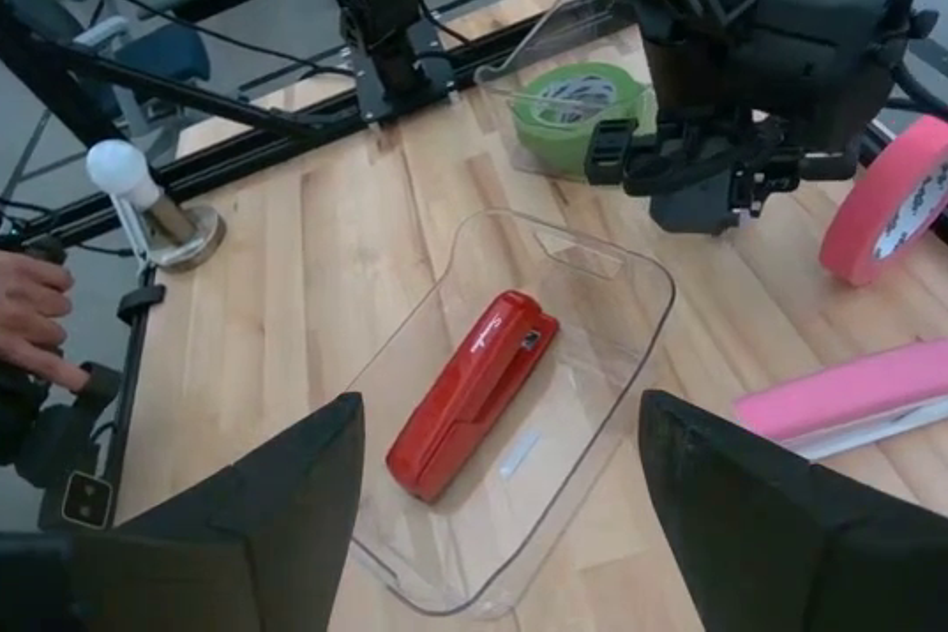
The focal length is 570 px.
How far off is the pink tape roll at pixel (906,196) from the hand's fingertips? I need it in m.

0.375 meters

